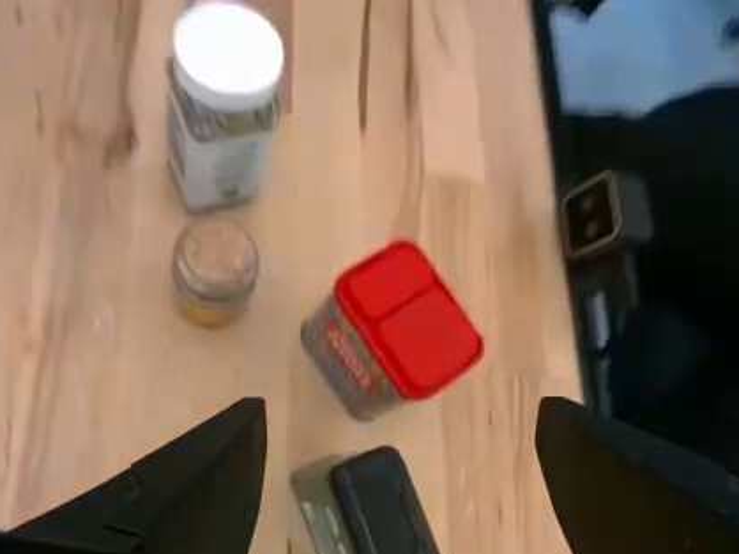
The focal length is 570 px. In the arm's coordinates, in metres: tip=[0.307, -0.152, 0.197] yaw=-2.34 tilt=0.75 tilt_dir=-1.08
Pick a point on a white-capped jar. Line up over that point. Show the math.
White-capped jar: pixel (228, 53)
Where the gripper would land: (247, 496)
Gap right in the image ≈ -0.031 m
Gap up in the image ≈ 0.165 m
Image right, in the arm's axes = (cos(yaw), sin(yaw)) = (cos(-2.34), sin(-2.34)) = (-0.696, -0.718)
Image up, in the arm's axes = (-sin(yaw), cos(yaw)) = (0.718, -0.696)
Move = gap right * image right + gap up * image up = -0.031 * (-0.696, -0.718) + 0.165 * (0.718, -0.696) = (0.140, -0.093) m
Target = tip + move = (0.307, -0.152) + (0.140, -0.093) = (0.447, -0.245) m
Length of the move = sqrt(0.140^2 + (-0.093)^2) = 0.168 m
Lined up already (within 0.02 m)? 0.168 >= 0.02, so no
